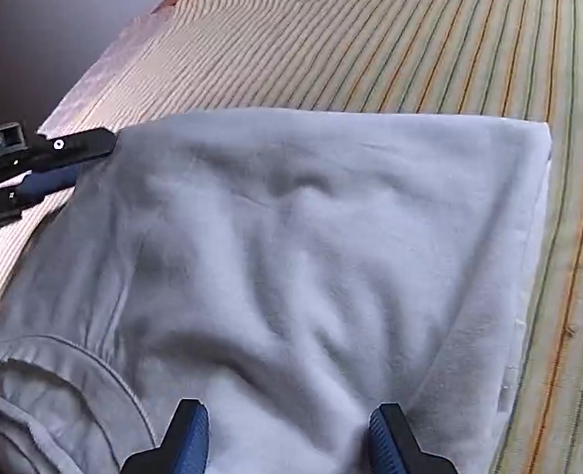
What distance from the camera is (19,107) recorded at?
1013 mm

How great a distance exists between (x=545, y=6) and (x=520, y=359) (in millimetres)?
191

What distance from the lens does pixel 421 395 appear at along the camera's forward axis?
0.109 metres

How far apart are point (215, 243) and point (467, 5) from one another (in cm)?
18.9

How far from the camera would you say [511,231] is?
0.123 meters

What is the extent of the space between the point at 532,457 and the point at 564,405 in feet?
0.050

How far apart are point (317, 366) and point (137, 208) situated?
10.3cm

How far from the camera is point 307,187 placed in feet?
0.512

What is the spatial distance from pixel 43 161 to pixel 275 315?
16.2cm

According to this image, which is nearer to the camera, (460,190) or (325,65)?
(460,190)

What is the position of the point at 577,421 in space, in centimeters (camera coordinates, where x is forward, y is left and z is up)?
(9.4, -7.1, -4.2)

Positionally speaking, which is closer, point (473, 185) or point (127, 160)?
point (473, 185)

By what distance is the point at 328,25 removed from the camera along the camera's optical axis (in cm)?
27.1

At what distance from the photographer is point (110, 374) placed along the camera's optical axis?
0.485ft

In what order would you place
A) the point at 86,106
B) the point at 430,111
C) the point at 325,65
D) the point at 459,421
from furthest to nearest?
1. the point at 86,106
2. the point at 325,65
3. the point at 430,111
4. the point at 459,421

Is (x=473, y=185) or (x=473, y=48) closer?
(x=473, y=185)

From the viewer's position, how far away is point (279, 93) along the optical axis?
0.241 m

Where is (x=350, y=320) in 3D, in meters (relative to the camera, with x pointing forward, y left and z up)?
(0.126, -0.016, -0.022)

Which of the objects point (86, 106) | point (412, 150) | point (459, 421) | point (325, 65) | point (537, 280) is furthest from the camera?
point (86, 106)

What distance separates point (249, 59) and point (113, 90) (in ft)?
0.553

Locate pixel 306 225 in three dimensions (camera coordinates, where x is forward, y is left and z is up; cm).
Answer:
(14.8, -0.5, 0.4)

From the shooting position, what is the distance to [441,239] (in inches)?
5.18

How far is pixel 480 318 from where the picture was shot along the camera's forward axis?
0.112 metres
